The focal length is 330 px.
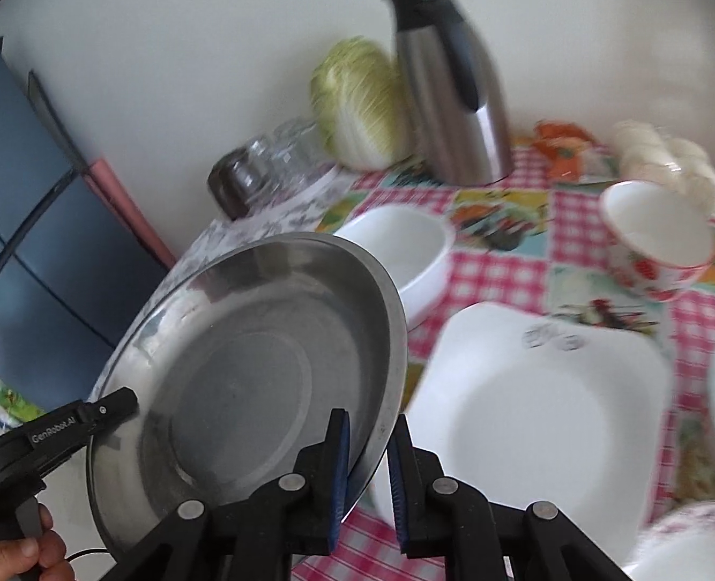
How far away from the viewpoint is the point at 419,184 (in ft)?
1.440

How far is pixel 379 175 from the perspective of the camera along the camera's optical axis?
498mm

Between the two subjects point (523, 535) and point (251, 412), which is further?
point (251, 412)

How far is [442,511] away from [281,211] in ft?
1.713

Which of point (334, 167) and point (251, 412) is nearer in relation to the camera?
point (251, 412)

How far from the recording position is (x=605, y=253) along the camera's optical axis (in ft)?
0.817

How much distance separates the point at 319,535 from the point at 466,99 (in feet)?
1.152

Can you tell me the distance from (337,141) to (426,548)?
1.615 ft

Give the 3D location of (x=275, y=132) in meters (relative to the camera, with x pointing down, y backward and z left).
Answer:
(-0.336, -0.621, 0.170)

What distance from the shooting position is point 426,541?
0.183 ft

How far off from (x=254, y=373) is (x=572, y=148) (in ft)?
1.356

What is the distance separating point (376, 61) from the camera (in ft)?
1.189

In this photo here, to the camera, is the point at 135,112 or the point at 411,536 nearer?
the point at 411,536

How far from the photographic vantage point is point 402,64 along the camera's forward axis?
12.98 inches

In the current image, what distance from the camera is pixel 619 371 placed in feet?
0.528

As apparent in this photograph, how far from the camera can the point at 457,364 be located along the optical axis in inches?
8.56

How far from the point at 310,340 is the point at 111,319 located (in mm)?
1354

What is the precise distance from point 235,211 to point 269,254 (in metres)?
0.375

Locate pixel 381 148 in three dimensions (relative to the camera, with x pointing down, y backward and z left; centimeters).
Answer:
(-20.8, -44.9, -3.4)

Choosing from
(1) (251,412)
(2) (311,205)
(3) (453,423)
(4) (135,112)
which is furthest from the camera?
(4) (135,112)

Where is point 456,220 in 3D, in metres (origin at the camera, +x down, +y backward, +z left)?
(-0.081, -0.353, -0.110)

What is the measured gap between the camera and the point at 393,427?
10.2cm

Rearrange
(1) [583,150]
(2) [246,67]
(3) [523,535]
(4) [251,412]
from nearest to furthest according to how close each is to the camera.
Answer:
(3) [523,535] < (4) [251,412] < (1) [583,150] < (2) [246,67]
